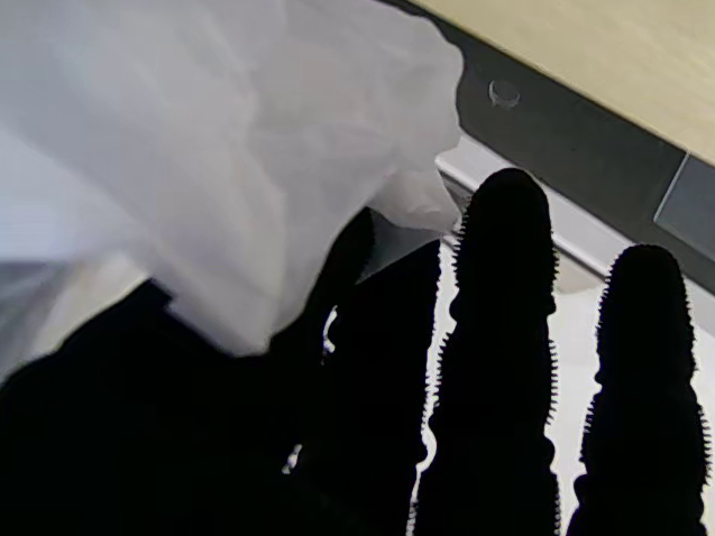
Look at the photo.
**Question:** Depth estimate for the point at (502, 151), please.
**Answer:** Close to 0.458 m.

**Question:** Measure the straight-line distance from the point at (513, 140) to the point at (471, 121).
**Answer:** Close to 0.035 m.

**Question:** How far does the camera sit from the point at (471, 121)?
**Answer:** It's 0.465 m away.

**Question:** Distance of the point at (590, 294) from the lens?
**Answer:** I'd say 0.441 m.

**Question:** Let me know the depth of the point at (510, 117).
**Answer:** Close to 0.461 m.

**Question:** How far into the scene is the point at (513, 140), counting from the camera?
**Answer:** Roughly 0.459 m.

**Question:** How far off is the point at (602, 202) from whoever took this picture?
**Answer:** The camera is 0.448 m from the point at (602, 202).

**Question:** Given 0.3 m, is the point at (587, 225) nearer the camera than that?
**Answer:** no

